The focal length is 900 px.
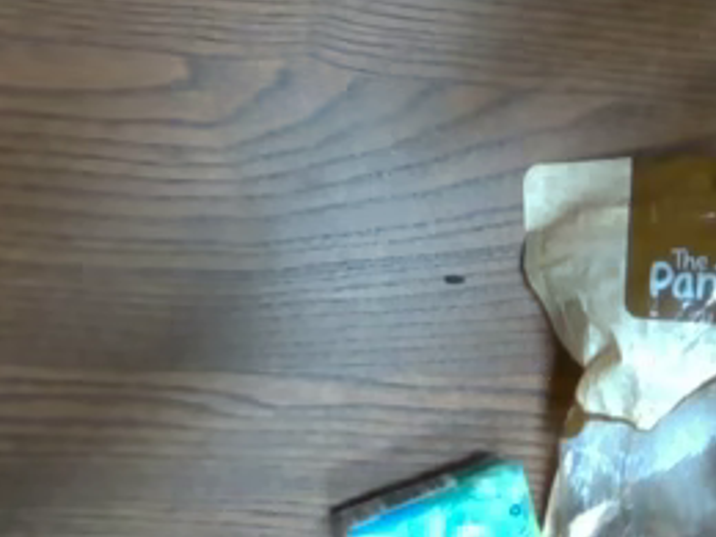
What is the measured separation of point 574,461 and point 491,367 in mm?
51

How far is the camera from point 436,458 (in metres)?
0.373

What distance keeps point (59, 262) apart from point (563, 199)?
0.204m

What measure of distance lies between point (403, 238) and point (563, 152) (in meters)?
0.078

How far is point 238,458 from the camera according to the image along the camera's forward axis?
0.359 m

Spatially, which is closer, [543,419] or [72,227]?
[72,227]

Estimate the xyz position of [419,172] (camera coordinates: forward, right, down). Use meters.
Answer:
(0.367, 0.025, -0.039)

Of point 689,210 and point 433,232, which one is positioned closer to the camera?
point 689,210

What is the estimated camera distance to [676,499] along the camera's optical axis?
0.355 m

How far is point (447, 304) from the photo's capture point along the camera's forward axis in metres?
0.371

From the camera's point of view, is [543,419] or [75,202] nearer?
[75,202]

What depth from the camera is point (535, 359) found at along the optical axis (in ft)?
1.243

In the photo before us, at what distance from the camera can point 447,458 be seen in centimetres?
37.4

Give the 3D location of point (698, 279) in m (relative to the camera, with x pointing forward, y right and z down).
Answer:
(0.336, 0.128, 0.004)

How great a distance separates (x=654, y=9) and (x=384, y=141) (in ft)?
0.430

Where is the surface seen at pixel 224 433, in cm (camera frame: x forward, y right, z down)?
(35.7, -5.3, 6.6)

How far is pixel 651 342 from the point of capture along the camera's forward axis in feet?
1.107

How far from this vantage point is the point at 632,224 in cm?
35.1

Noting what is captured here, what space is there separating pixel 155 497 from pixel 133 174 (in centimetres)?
12.7

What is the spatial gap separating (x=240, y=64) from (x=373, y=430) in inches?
6.17

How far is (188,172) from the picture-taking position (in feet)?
1.149
